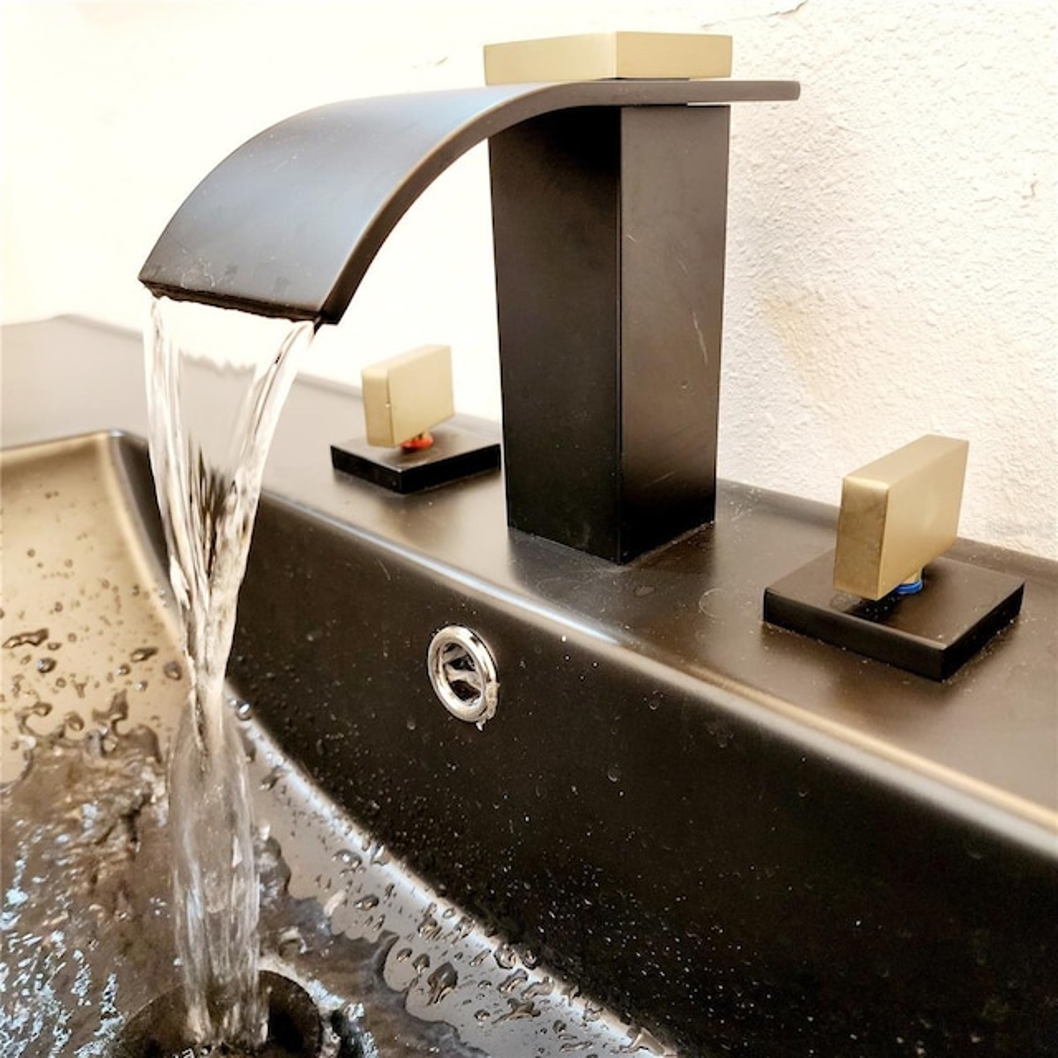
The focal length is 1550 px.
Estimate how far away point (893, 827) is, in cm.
32.3
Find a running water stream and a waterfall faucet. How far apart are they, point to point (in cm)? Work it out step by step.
Running water stream: pixel (205, 590), depth ≈ 42.2 cm
Waterfall faucet: pixel (556, 273), depth ≈ 39.9 cm
Gap in the image plane ≈ 12.6 cm
Depth gap = 42.2 − 39.9 = 2.3 cm
Total distance = √(gap in the image plane² + depth gap²) = √(12.6² + 2.3²) = 12.8 cm
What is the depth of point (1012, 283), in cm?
39.4
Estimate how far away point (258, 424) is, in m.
0.380
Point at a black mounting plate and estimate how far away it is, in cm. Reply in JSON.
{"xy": [900, 617], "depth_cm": 36.1}
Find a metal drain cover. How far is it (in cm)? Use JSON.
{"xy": [463, 673], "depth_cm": 40.8}
